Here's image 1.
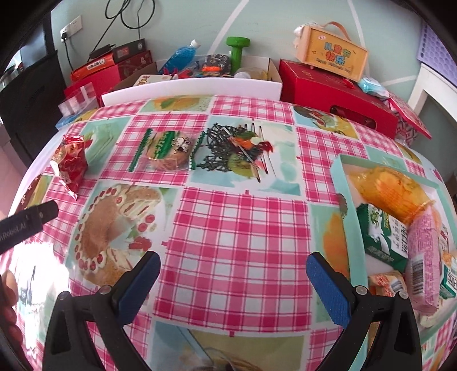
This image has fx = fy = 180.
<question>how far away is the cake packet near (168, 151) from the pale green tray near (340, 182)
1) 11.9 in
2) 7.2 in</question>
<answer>2</answer>
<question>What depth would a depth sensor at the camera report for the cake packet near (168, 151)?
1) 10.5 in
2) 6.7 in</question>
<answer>2</answer>
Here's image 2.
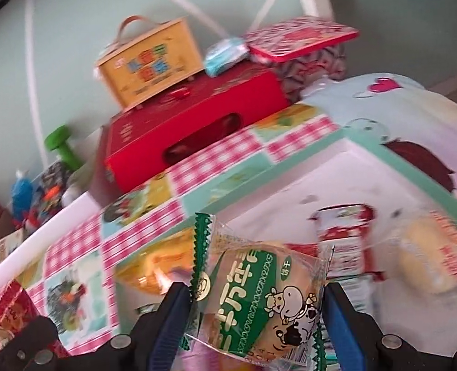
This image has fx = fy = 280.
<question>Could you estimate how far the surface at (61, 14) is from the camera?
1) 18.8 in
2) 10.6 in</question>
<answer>1</answer>
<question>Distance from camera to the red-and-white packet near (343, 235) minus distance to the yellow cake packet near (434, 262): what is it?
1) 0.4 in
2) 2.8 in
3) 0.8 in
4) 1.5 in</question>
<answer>2</answer>
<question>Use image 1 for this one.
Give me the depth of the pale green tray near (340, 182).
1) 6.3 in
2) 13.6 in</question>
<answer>1</answer>
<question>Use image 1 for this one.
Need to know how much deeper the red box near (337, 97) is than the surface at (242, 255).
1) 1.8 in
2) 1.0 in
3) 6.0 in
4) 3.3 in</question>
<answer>3</answer>
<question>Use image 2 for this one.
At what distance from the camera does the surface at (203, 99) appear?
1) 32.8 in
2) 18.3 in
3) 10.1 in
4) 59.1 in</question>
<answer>2</answer>
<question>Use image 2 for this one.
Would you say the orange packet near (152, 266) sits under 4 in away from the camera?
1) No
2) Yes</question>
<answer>1</answer>
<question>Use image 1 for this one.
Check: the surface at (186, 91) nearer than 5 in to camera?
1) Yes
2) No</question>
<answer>2</answer>
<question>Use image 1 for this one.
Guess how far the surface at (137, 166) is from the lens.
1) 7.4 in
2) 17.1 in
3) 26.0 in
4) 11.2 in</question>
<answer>1</answer>
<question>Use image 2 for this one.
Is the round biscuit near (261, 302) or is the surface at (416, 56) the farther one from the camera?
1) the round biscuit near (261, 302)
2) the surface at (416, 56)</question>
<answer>2</answer>
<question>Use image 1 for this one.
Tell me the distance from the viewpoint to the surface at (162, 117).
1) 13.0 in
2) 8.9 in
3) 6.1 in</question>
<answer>2</answer>
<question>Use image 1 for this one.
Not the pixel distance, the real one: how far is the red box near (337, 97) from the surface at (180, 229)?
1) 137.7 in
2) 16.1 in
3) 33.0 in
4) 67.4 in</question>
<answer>2</answer>
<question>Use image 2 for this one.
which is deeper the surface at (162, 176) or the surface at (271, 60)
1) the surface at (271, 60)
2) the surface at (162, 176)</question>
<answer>1</answer>
